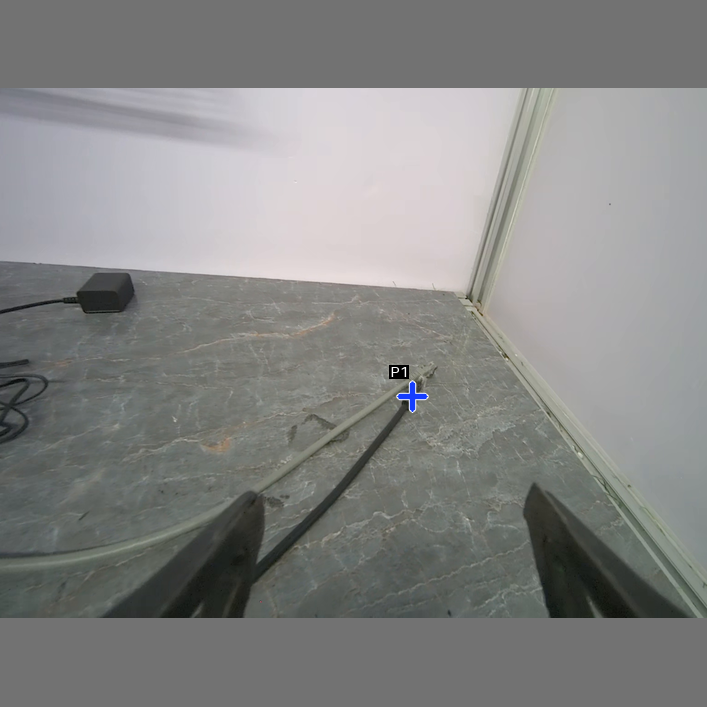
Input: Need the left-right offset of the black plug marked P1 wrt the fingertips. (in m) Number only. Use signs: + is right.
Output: 0.019
